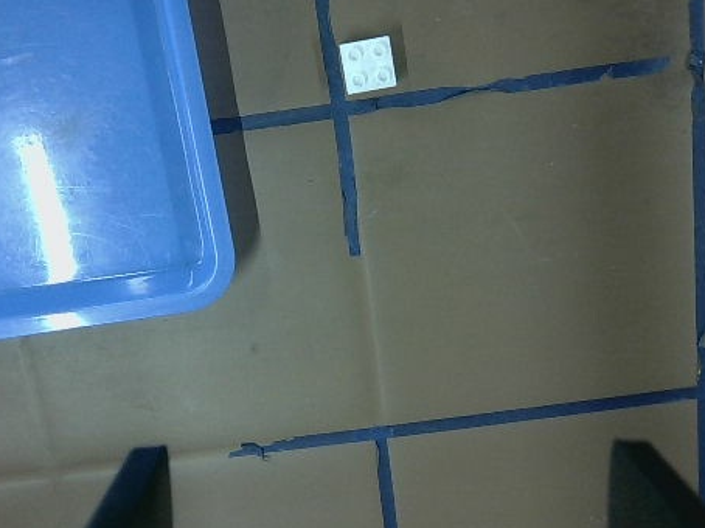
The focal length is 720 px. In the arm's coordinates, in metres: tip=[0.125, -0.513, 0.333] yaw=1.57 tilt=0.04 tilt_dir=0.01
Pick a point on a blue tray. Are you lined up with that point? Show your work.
Blue tray: pixel (27, 187)
Spot straight below the gripper: (350, 207)
Error right in the picture ≈ -0.219 m
Error up in the picture ≈ 0.020 m
Picture right, in the arm's axes = (cos(yaw), sin(yaw)) = (cos(1.57), sin(1.57)) = (0.001, 1.000)
Picture up, in the arm's axes = (-sin(yaw), cos(yaw)) = (-1.000, 0.001)
Move = error right · picture right + error up · picture up = -0.219 · (0.001, 1.000) + 0.020 · (-1.000, 0.001) = (-0.020, -0.219) m
New position = tip + move = (0.125, -0.513) + (-0.020, -0.219) = (0.105, -0.732) m
Distance to move = √((-0.020)² + (-0.219)²) = 0.220 m
Lined up (within 0.02 m)? 0.220 ≥ 0.02, so no
